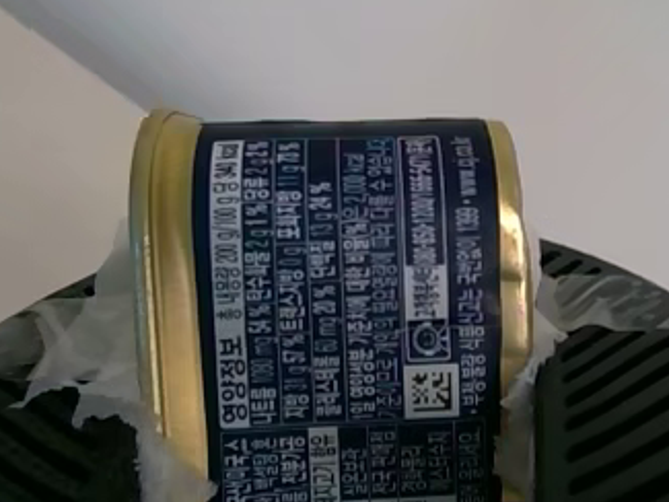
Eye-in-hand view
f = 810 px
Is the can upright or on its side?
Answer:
The can is on its side.
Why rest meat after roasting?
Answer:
To help it keep its juices
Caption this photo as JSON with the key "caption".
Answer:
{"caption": "A gold can with a navy Korean label between black gripper fingers"}
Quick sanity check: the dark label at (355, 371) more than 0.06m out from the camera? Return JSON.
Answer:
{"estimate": true}
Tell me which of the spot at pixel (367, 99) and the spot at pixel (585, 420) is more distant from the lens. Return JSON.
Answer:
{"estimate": "spot at pixel (367, 99)"}
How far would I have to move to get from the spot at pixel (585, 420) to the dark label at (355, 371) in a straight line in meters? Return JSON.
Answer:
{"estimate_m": 0.028}
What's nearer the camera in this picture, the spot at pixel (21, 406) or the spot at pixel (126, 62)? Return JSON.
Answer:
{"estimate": "spot at pixel (21, 406)"}
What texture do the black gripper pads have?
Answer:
Parallel ridges
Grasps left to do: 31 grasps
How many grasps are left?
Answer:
There are 31 grasps left to do.
